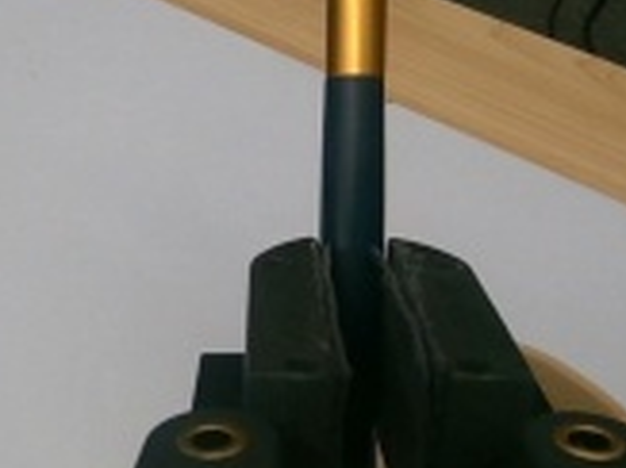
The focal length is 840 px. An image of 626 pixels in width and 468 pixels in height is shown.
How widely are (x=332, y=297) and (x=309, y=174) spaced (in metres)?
0.26

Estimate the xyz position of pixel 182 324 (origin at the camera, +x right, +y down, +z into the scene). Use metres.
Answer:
(-0.047, 0.033, 0.297)

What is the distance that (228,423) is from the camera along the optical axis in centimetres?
6.9

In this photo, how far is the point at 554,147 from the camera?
377 millimetres

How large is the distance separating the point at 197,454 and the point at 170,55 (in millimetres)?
346

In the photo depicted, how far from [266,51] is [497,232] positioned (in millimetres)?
143

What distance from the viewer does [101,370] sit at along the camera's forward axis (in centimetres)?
28.6

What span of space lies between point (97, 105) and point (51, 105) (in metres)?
0.02

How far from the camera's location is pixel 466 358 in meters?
0.07

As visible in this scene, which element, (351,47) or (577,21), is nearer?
(351,47)

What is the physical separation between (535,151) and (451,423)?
32.0cm

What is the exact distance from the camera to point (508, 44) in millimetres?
424

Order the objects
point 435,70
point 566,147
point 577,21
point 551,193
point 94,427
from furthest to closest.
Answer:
point 577,21
point 435,70
point 566,147
point 551,193
point 94,427

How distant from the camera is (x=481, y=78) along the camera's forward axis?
408 millimetres

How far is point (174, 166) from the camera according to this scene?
347 millimetres

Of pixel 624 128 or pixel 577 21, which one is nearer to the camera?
pixel 624 128

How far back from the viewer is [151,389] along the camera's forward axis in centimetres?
28.0

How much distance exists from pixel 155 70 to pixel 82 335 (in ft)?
0.47

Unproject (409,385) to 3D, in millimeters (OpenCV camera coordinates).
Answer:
(9, 15, 80)

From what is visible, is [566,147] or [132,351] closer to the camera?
[132,351]

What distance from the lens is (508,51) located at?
419 mm

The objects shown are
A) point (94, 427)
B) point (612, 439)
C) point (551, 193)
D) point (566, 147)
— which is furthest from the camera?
point (566, 147)

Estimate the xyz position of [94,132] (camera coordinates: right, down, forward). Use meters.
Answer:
(-0.094, -0.043, 0.361)
